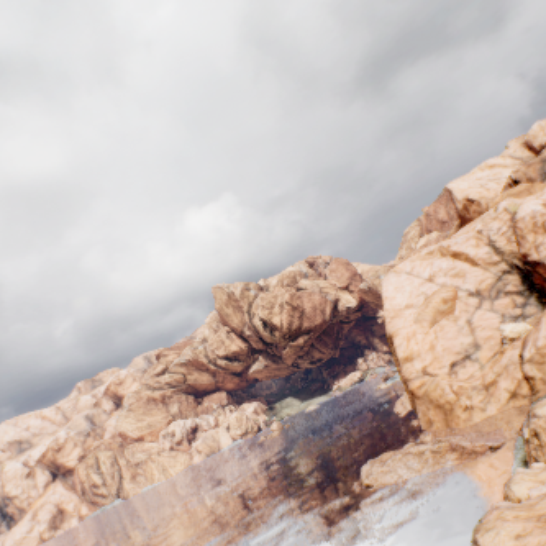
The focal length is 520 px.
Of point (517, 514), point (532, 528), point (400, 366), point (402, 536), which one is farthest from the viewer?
point (400, 366)

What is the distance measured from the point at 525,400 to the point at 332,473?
2286 centimetres

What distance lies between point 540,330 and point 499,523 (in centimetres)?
3607

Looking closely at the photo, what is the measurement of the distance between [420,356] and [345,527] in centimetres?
2840

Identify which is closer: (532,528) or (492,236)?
(532,528)

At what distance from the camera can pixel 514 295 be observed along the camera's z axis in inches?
2516

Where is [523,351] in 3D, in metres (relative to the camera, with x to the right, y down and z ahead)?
(25.65, 8.42, 54.27)

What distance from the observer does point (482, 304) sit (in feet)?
214

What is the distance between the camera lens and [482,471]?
39.1 m

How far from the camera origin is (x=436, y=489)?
39.8 m

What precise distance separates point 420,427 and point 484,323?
14651mm

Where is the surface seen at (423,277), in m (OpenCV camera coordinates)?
(19.70, 1.10, 69.88)

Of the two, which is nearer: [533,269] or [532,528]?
[532,528]

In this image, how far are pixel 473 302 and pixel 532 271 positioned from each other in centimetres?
777

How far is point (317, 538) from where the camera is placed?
4091cm

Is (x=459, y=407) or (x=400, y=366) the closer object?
(x=459, y=407)

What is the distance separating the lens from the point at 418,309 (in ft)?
223

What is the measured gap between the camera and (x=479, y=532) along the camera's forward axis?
2287 centimetres

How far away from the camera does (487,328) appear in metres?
63.1

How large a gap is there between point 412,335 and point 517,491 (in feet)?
125

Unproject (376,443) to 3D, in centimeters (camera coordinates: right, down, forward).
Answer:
(1303, 2203, 6553)

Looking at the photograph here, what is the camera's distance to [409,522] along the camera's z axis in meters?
35.9

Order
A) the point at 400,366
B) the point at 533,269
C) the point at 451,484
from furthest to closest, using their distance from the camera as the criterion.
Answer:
the point at 400,366 → the point at 533,269 → the point at 451,484
